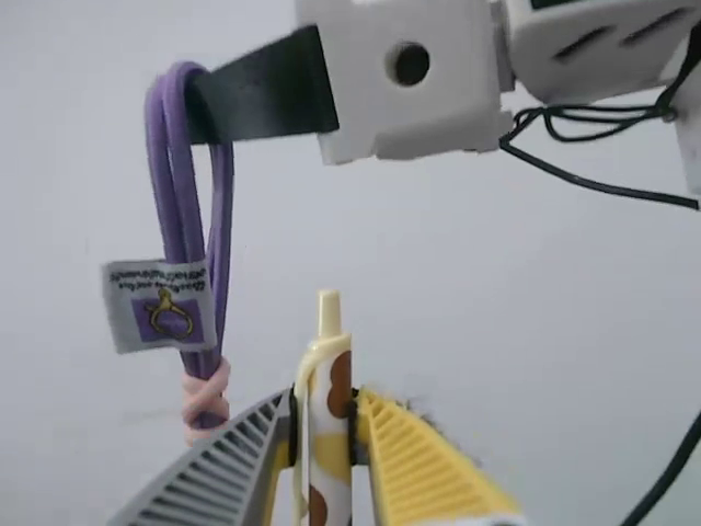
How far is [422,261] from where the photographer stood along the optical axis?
2.244ft

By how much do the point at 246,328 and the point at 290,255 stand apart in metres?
0.139

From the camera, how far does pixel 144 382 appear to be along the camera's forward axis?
898 millimetres

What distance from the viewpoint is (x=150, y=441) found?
2.903 feet

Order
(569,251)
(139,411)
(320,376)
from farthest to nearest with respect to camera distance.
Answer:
(139,411), (569,251), (320,376)

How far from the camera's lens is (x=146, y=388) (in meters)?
0.894

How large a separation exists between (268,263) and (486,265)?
0.325 metres

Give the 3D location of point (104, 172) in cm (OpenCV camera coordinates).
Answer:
(-45.2, -16.4, 96.7)

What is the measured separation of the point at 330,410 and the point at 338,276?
1.981ft

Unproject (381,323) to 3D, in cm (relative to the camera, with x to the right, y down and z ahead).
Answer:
(6.0, 9.3, 69.6)

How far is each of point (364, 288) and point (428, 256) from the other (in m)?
0.102

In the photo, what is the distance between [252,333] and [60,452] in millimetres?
543

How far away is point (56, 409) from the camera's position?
101.0 centimetres

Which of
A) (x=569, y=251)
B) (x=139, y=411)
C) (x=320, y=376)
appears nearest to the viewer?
(x=320, y=376)

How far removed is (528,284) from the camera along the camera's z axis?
2.114 ft

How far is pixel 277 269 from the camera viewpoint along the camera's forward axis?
0.765m

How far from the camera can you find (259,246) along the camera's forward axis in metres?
0.782

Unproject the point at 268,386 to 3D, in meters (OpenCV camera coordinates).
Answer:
(-0.108, 0.198, 0.768)

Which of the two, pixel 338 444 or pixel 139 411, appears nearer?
pixel 338 444

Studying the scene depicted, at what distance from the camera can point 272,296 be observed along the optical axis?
768 millimetres

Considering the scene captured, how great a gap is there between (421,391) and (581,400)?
7.62 inches

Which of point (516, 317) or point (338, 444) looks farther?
point (516, 317)
